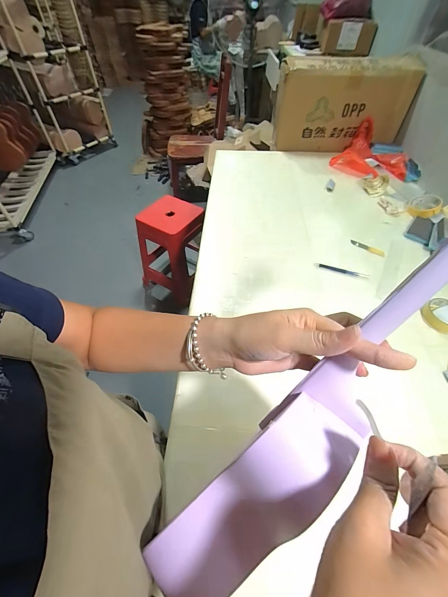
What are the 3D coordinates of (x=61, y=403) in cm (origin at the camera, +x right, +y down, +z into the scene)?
(-10.7, 6.9, 16.8)

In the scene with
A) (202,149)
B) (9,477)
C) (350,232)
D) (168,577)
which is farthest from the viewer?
(202,149)

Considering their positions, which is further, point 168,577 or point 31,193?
point 31,193

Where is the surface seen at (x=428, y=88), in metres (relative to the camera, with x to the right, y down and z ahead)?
(0.731, -0.752, 0.921)

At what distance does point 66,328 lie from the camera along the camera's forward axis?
0.882ft

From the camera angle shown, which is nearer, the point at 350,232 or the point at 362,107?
the point at 350,232

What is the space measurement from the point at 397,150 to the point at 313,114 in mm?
362

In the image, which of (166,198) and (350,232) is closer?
(350,232)

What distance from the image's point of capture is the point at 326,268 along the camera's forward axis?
681 mm

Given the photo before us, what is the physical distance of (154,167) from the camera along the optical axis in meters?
2.568

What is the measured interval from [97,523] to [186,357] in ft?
0.430

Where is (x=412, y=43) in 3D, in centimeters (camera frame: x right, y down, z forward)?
(74.5, -101.0, 101.9)

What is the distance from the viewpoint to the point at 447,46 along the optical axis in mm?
942

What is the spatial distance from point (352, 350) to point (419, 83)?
1.283 metres

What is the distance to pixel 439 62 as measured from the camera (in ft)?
2.862

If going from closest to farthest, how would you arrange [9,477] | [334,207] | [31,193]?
[9,477] < [334,207] < [31,193]

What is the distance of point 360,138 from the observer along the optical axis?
1050mm

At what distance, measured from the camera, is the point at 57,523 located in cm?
13.3

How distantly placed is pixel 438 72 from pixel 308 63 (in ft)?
1.443

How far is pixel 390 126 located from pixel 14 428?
1.489 m

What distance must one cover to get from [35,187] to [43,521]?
108.42 inches

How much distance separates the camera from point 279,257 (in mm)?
726

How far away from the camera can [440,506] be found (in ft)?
0.449
